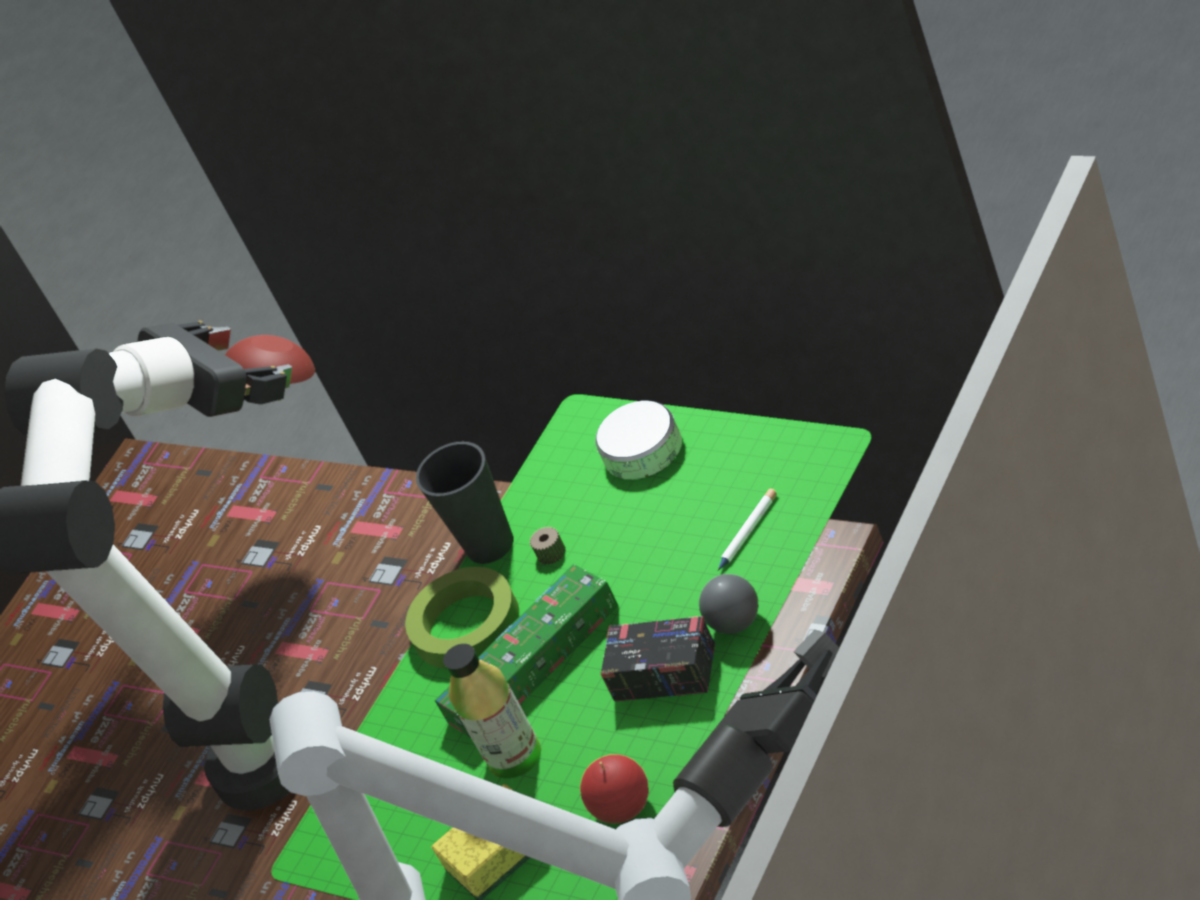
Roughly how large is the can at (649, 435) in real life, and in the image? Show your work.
True size: about 8.3 cm
Opposite edges: (601, 457), (676, 423)
Size in pixels = sqrt((676 - 601)^2 + (457 - 423)^2) = 82 px
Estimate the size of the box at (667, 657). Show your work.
True size: about 10.5 cm
Opposite edges: (602, 664), (713, 653)
Size in pixels = sqrt((713 - 602)^2 + (664 - 653)^2) = 112 px
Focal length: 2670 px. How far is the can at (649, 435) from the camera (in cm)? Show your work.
Distance = focal length * true size / size in pixels = 2670 * 8.3 / 82 = 270.3 cm
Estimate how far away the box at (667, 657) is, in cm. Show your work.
Distance = focal length * true size / size in pixels = 2670 * 10.5 / 112 = 250.3 cm
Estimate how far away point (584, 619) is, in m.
2.569
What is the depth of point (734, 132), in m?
2.715
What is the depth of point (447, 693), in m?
2.538
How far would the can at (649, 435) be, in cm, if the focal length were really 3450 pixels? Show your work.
Distance = focal length * true size / size in pixels = 3450 * 8.3 / 82 = 349.2 cm
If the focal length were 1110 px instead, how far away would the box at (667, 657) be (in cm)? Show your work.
Distance = focal length * true size / size in pixels = 1110 * 10.5 / 112 = 104.1 cm
